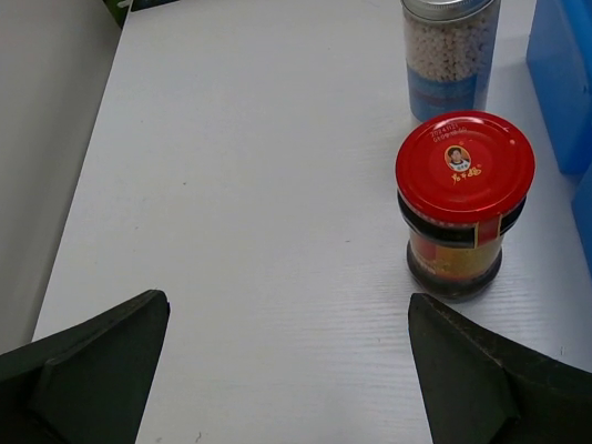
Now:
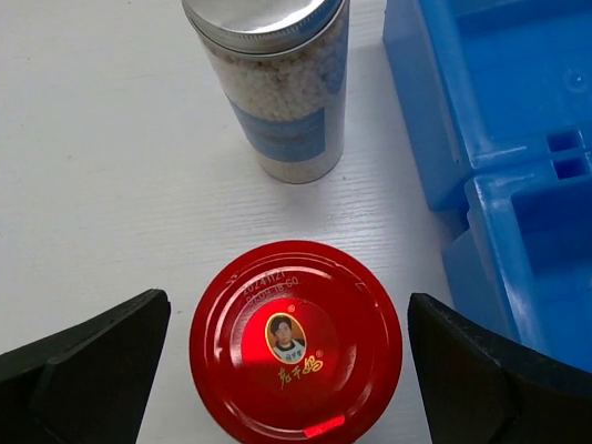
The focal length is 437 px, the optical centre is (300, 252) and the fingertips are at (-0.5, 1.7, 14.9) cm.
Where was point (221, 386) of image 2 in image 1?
[415, 184]
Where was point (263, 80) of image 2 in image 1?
[443, 42]
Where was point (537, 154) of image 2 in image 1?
out of view
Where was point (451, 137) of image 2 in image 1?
[580, 71]
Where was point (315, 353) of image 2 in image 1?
[476, 166]
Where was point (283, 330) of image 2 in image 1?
[455, 154]
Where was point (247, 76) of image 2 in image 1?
[434, 40]
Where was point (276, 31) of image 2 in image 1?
[457, 2]
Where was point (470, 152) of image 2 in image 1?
out of view
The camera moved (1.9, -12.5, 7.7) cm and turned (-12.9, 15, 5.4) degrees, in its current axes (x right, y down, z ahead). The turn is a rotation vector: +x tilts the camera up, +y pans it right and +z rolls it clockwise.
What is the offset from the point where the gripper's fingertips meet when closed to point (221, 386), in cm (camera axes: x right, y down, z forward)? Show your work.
Match in image 1: (415, 184)
Lens distortion: small
With the camera's turn undone = (415, 184) rotated by (12.9, -15, -5.4) degrees = (289, 76)
Shift in y = 76 - 386 = -310 px
Pixels from centre = 76 - 252 = -176 px
Depth = (focal length * move down - pixels from centre * move ahead) / shift = (437 * (-12.5) - (-176) * 7.7) / (-310) = (-5462.5 - (-1355.2)) / (-310) = -4107.3 / (-310) = 13.2 cm
Right of the camera = (x - centre x) * depth / focal length = (221 - 300) * 13.2 / 437 = -2.4 cm
Down from the camera = (y - centre y) * depth / focal length = (386 - 252) * 13.2 / 437 = 4.0 cm
Offset = (right, down, depth) - fingertips = (-2.4, 4.0, 13.2) - (-0.5, 1.7, 14.9) = (-1.9, 2.3, -1.7) cm
Would the fingertips close on that exact spot? maybe
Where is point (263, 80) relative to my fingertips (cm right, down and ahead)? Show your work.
Match in image 1: (443, 42)
Lens distortion: small
With the camera's turn undone = (443, 42) rotated by (12.9, -15, -5.4) degrees = (308, -91)
Shift in y = -91 - 80 = -171 px
Pixels from centre = -91 - 252 = -343 px
Depth = (focal length * move down - pixels from centre * move ahead) / shift = (437 * (-12.5) - (-343) * 7.7) / (-171) = (-5462.5 - (-2641.1)) / (-171) = -2821.4 / (-171) = 16.5 cm
Right of the camera = (x - centre x) * depth / focal length = (263 - 300) * 16.5 / 437 = -1.4 cm
Down from the camera = (y - centre y) * depth / focal length = (80 - 252) * 16.5 / 437 = -6.5 cm
Offset = (right, down, depth) - fingertips = (-1.4, -6.5, 16.5) - (-0.5, 1.7, 14.9) = (-0.9, -8.2, 1.6) cm
Would the fingertips close on that exact spot? no
